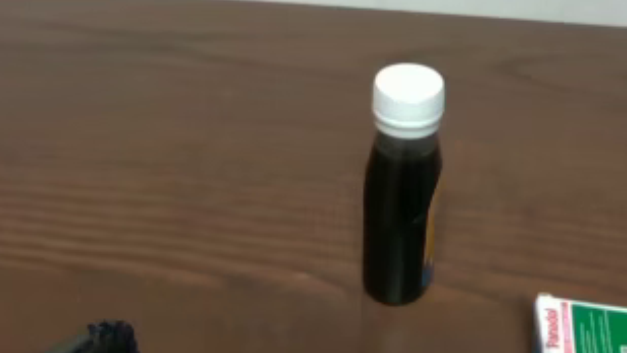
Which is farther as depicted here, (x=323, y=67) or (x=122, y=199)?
(x=323, y=67)

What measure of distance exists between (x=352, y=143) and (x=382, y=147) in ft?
0.52

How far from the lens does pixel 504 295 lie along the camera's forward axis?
32.4 cm

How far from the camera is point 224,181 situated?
1.354 feet

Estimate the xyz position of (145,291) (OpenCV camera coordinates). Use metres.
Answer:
(-0.078, 0.054, 0.345)

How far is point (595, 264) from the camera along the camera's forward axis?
13.21 inches

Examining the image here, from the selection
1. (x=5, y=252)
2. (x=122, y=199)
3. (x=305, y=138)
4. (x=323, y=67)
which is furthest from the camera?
(x=323, y=67)

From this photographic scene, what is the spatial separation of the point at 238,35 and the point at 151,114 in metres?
0.13

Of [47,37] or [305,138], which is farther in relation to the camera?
[47,37]

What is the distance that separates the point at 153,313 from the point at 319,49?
0.937 ft

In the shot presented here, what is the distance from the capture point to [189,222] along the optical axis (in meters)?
0.39

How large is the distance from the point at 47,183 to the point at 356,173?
0.18 meters

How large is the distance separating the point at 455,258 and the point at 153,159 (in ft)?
0.66

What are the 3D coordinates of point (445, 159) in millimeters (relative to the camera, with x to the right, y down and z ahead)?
(86, -11, 420)

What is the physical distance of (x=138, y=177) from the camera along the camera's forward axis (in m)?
0.42

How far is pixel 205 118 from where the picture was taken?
47.2 centimetres

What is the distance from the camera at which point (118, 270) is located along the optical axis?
0.36 meters

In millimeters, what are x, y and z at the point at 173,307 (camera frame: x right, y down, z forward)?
(-63, 61, 335)

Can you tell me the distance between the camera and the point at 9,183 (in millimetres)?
423

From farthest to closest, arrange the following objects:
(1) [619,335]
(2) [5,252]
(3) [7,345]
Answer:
(2) [5,252], (3) [7,345], (1) [619,335]

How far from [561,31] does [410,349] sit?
0.38 meters

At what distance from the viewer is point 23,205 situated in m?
0.41

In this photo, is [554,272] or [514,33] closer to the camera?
[554,272]
